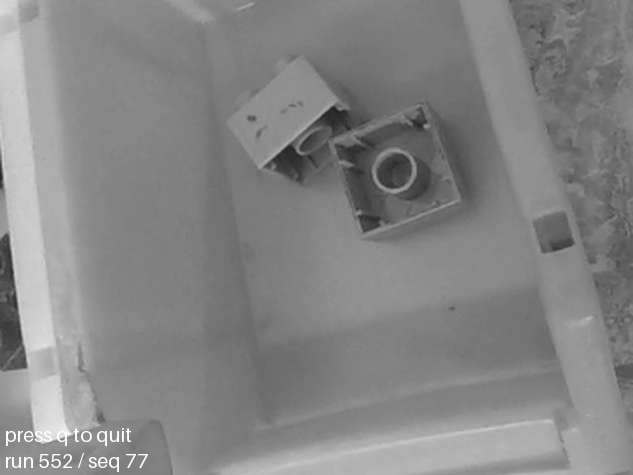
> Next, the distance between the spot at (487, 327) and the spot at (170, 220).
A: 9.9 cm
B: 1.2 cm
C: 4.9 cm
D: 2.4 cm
A
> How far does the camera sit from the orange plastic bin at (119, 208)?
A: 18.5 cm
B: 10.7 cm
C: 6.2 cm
A
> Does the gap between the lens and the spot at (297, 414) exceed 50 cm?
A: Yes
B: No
B
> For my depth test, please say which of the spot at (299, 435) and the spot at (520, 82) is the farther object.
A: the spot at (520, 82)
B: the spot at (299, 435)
B
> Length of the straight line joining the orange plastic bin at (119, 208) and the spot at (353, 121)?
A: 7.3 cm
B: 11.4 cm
A
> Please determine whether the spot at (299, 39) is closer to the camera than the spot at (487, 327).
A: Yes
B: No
B
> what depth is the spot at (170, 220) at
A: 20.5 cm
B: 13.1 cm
A
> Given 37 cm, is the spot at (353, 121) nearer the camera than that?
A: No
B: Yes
B
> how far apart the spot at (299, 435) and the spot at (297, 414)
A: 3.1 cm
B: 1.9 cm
A
